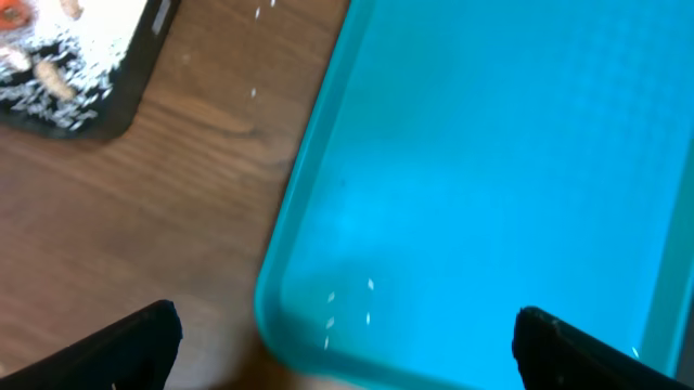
The gripper's remaining advance to be level with the teal tray at column 490, row 196 is 158 millimeters.
In the photo, the teal tray at column 490, row 196 is found to the right of the gripper.
